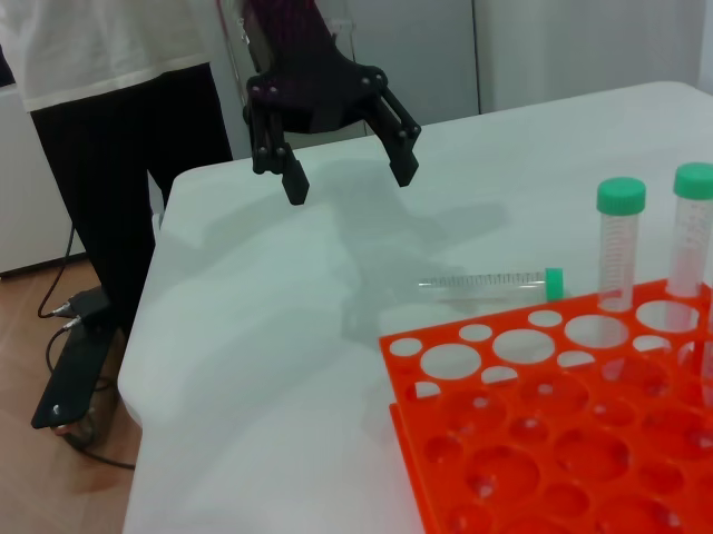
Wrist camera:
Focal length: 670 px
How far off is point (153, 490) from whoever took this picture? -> around 367 millimeters
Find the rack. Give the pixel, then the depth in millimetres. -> (524, 445), 270 millimeters
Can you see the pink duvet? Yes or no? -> no
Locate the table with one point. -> (351, 179)
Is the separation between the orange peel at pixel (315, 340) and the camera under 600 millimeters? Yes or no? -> no orange peel visible
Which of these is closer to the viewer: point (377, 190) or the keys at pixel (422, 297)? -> not found
